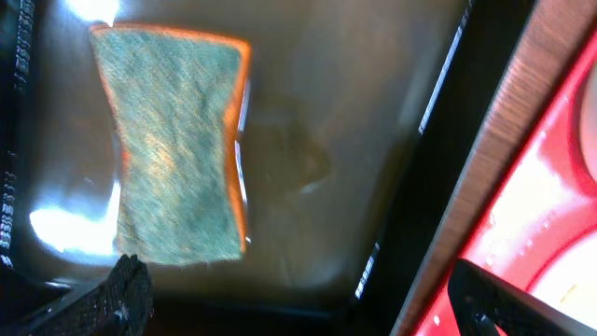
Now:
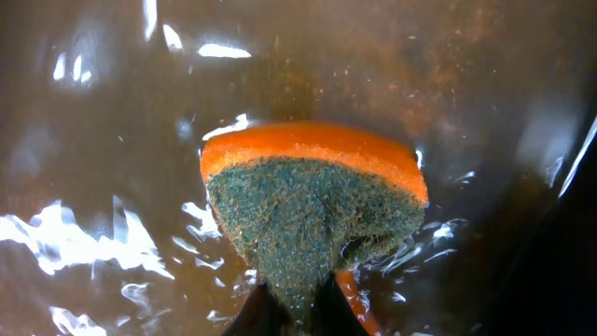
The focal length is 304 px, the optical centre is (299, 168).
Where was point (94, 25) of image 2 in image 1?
out of view
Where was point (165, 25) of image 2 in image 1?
out of view
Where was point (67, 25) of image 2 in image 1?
out of view
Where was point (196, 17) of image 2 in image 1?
out of view
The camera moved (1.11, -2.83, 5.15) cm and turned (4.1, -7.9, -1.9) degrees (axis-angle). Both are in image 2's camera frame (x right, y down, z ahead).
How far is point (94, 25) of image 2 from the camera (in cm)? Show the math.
Match in image 1: out of view, so can't triangulate
Depth ≈ 8.1 cm
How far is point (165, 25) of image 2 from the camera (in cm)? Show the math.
Match in image 1: out of view, so can't triangulate
Depth ≈ 8.2 cm
